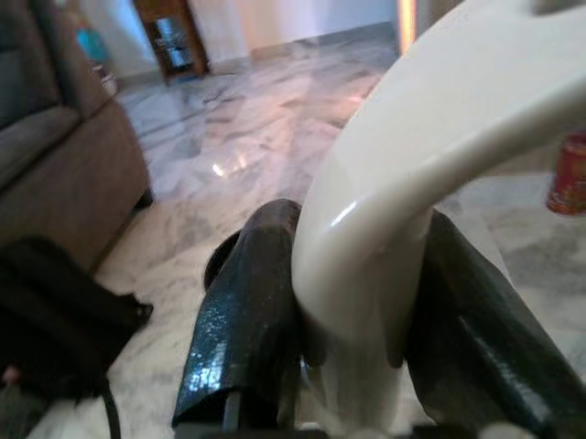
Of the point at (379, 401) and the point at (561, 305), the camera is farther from the point at (561, 305).
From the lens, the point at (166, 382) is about 95.2 cm away.
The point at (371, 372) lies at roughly 7.0 cm from the camera.
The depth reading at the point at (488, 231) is 106.9 cm.
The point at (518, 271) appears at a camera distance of 95.5 cm.
